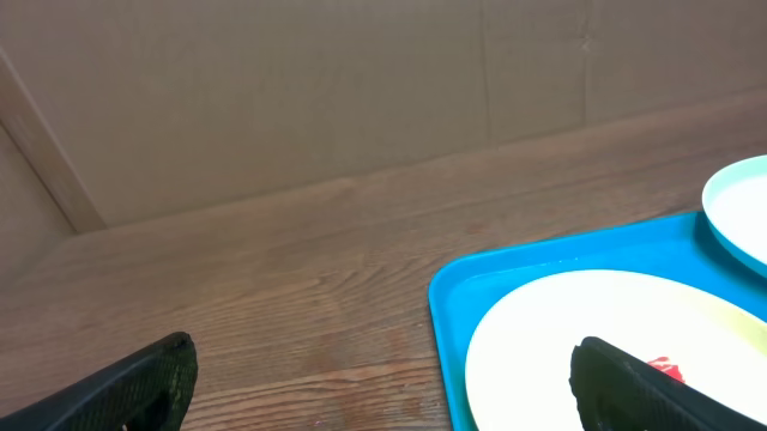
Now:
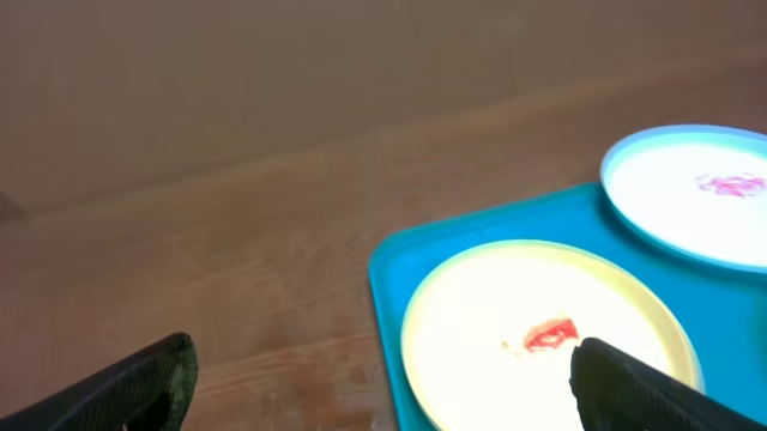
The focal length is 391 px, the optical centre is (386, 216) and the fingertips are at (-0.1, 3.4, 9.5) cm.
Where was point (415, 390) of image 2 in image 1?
[480, 430]
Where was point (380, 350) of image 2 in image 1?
[440, 382]
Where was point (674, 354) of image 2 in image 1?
out of view
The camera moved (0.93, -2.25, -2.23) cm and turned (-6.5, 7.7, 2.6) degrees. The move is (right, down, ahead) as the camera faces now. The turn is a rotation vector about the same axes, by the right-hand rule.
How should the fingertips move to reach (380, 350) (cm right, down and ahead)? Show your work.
Match in image 1: (440, 382)
Lens distortion: small
Corrected for the turn = (440, 382) rotated by (6.5, -7.7, -2.6) degrees = (392, 329)
Disparity in y = 329 - 350 = -21 px
Pixels from centre = 329 - 216 = 113 px
Depth = (focal length × move down - pixels from centre × move ahead) / disparity = (391 × (-2.25) - 113 × (-2.23)) / (-21) = (-879.75 - (-251.99)) / (-21) = -627.76 / (-21) = 29.9 cm
Right of the camera = (x - centre x) × depth / focal length = (380 - 386) × 29.9 / 391 = -0.5 cm
Down from the camera = (y - centre y) × depth / focal length = (350 - 216) × 29.9 / 391 = 10.2 cm
Offset = (right, down, depth) - fingertips = (-0.5, 10.2, 29.9) - (-0.1, 3.4, 9.5) = (-0.4, 6.8, 20.4) cm
Is that point where the fingertips would close? no
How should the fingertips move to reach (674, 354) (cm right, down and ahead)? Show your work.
Match in image 1: out of view, so can't triangulate
Depth by eye ≈ 25.1 cm
Right of the camera ≈ 18.8 cm
Down from the camera ≈ 9.0 cm
Offset = (right, down, depth) - fingertips = (18.8, 9.0, 25.1) - (-0.1, 3.4, 9.5) = (18.9, 5.6, 15.6) cm
Is that point where the fingertips would close? no
